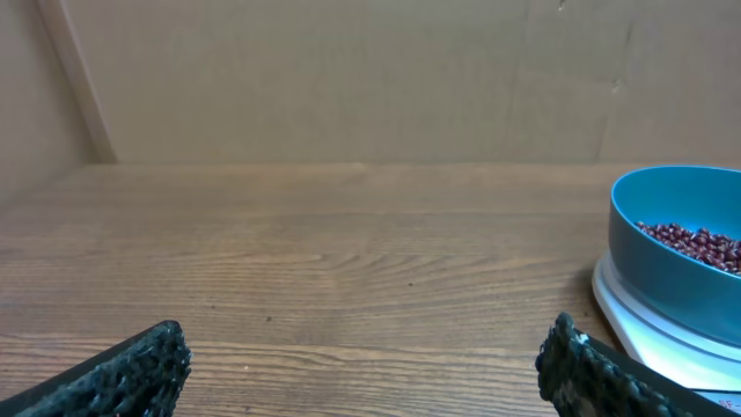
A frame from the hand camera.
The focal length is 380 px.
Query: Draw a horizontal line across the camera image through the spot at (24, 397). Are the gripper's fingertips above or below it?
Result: above
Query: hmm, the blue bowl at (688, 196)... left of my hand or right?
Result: right
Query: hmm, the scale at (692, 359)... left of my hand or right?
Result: right
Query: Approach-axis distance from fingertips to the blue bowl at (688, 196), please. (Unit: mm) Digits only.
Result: 234
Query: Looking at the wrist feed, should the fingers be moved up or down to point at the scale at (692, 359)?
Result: down
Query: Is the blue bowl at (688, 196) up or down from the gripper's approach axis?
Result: down
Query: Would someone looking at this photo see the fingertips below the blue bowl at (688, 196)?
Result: yes
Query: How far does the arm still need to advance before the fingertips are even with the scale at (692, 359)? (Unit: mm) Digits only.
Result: 111
